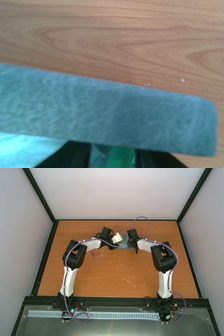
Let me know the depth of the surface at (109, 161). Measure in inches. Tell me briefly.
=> I'd say 4.0 inches.
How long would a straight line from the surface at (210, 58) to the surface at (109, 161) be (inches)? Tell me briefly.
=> My estimate is 5.3 inches.
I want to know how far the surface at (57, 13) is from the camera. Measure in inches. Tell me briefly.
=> 4.9 inches or so.
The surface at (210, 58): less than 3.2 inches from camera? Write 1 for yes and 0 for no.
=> 0
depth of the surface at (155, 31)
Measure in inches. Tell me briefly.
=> Somewhere near 5.2 inches.
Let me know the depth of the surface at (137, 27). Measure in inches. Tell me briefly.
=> It's 5.2 inches away.
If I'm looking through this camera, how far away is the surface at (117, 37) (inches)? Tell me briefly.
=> Its depth is about 5.0 inches.
